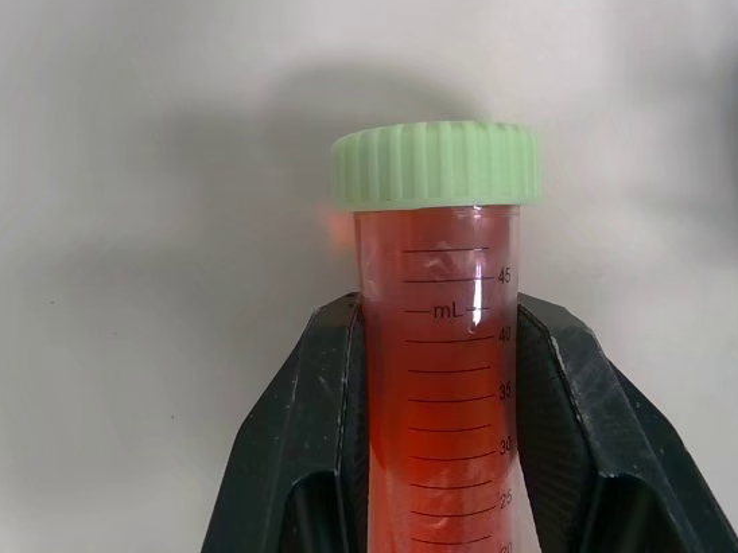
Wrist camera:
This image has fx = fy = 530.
Operator: Q: distance between the surface at (371, 510) and the surface at (201, 182)?
a. 0.127 m b. 0.069 m c. 0.038 m d. 0.021 m
Robot: b
Operator: Report the point-to-point distance between the surface at (540, 24) and the surface at (11, 281).
a. 0.116 m b. 0.073 m c. 0.292 m d. 0.184 m
Robot: a
Operator: What's the distance from my viewpoint to the surface at (668, 12)?
a. 0.202 m b. 0.043 m c. 0.093 m
Robot: c
Operator: Please determine whether the surface at (371, 510) is closer to the camera than the surface at (496, 155).
a. Yes b. No
Robot: b
Operator: Estimate depth: the surface at (341, 155).
a. 0.259 m b. 0.147 m c. 0.083 m
Robot: c
Operator: The surface at (201, 182) — depth?
a. 0.103 m b. 0.052 m c. 0.073 m
Robot: a
Operator: Roughly how far is the surface at (341, 155) from the surface at (668, 12) in the actual scene?
a. 0.067 m b. 0.047 m
Robot: a
